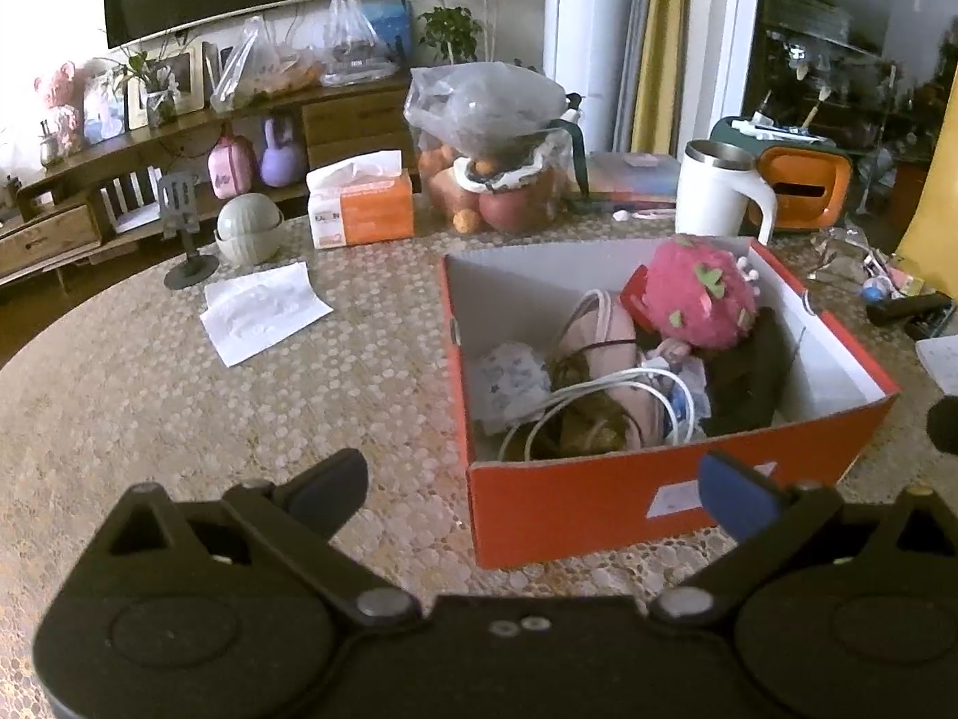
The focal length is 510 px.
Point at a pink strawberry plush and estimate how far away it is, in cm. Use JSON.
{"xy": [699, 298], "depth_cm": 34.3}
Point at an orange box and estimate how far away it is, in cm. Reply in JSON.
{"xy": [374, 211], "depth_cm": 57.3}
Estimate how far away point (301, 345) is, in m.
0.447
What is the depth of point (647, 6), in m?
1.442
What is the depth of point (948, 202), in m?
0.773
